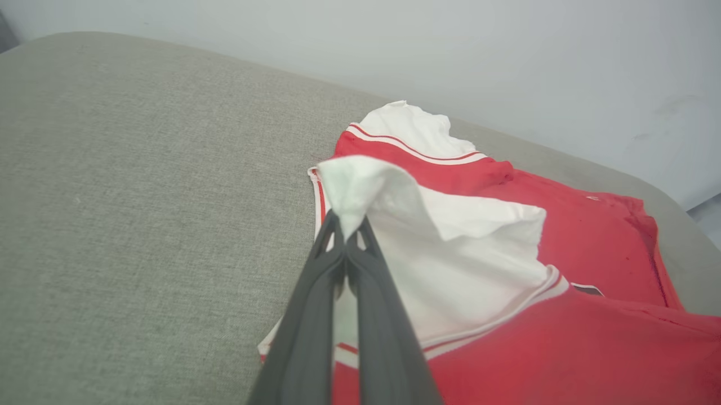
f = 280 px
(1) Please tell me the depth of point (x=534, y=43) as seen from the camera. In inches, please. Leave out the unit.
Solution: 19.7
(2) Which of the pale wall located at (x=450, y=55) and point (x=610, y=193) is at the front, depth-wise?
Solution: point (x=610, y=193)
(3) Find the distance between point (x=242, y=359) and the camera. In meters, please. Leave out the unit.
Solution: 0.153
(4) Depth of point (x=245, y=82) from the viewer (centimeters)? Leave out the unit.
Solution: 32.8
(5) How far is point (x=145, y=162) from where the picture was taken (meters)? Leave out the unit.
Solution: 0.213
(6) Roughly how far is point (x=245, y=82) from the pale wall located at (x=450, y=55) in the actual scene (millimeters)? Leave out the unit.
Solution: 387
